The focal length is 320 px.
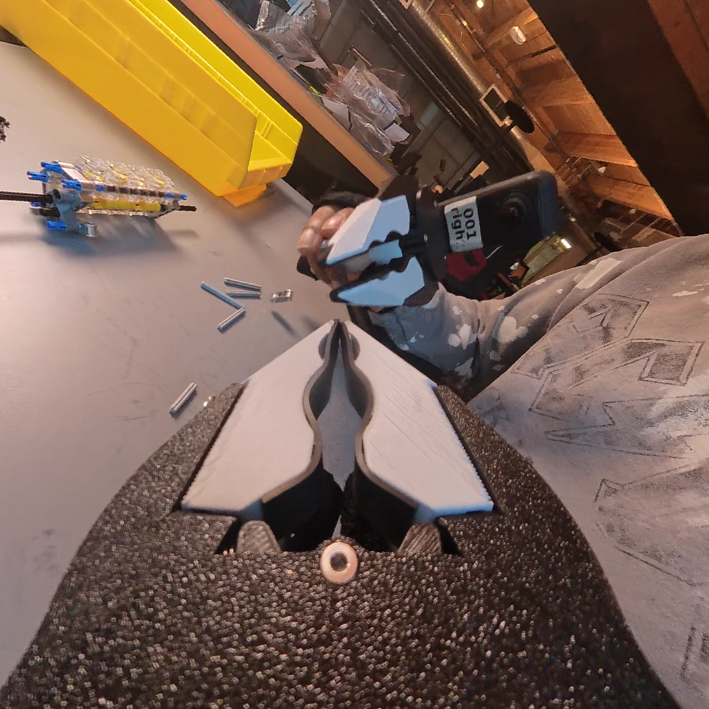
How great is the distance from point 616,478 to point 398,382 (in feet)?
0.771

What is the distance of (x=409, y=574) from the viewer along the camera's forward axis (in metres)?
0.051

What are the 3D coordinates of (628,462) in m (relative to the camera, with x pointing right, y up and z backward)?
(0.195, -0.077, -0.237)

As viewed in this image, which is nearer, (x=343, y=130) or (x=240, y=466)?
(x=240, y=466)

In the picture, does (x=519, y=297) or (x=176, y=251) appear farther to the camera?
(x=519, y=297)

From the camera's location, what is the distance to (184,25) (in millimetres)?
449

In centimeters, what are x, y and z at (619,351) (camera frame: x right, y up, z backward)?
(23.1, 0.3, -28.9)

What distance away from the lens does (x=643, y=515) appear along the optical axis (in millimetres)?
214

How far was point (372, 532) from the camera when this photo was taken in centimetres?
19.4

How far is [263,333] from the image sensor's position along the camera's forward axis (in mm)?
281

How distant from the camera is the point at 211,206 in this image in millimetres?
371

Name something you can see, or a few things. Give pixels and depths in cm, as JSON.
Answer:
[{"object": "long yellow plastic bin", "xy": [148, 77], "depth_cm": 32.4}, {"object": "grey table", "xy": [64, 348], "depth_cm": 16.2}]

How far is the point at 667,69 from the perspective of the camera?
3058mm

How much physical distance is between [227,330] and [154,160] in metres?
0.245

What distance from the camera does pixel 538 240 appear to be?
9.18 inches

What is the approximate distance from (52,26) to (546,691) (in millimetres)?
555

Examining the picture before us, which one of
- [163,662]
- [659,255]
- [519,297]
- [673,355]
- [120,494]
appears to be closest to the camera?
[163,662]

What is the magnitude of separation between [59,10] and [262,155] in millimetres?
255
